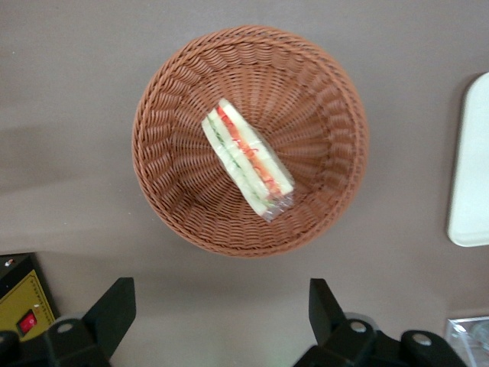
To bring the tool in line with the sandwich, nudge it right.
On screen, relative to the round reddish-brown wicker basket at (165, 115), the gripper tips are lower.
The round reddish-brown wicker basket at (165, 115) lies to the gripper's left.
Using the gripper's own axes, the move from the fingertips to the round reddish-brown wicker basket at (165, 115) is 9.0 cm to the left, 10.7 cm up and 23.4 cm forward.
